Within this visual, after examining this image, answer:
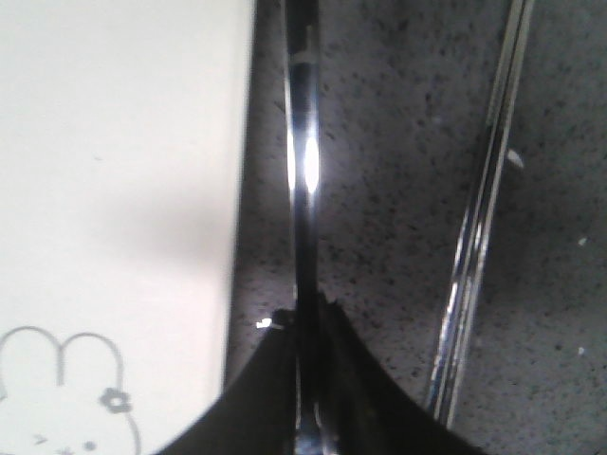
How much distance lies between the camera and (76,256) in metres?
0.167

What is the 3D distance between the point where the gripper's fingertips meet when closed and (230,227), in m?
0.060

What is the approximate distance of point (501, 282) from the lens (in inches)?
6.78

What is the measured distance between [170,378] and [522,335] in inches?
5.26

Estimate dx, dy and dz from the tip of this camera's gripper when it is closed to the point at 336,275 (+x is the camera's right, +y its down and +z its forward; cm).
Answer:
(1.0, -1.0, 5.5)

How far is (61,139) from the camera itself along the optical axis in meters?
0.157

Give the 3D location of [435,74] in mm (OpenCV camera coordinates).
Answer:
(45, -47, 155)

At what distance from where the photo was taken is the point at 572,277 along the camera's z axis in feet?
0.564

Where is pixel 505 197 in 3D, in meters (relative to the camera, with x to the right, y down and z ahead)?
(0.072, -0.007, 0.165)

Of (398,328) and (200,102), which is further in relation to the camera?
(398,328)

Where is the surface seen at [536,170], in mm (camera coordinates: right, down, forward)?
(82, -16, 163)

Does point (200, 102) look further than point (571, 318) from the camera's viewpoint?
No

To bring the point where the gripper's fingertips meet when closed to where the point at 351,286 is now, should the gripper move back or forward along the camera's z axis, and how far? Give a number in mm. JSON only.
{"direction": "forward", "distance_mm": 56}

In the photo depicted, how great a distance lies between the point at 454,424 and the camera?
185mm

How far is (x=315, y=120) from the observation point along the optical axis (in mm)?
88

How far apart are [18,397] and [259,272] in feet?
0.343

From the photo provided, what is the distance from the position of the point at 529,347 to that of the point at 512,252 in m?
0.039

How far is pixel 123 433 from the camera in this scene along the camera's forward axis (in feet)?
0.600

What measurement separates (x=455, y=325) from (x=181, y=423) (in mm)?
111

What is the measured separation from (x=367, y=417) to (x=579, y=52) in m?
0.144

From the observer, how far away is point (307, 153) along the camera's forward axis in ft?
0.294

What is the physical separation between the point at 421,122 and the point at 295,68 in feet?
0.284

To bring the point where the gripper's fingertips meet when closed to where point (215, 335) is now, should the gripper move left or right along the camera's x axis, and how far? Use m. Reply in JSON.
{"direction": "left", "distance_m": 0.034}

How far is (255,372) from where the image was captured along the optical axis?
0.274 ft
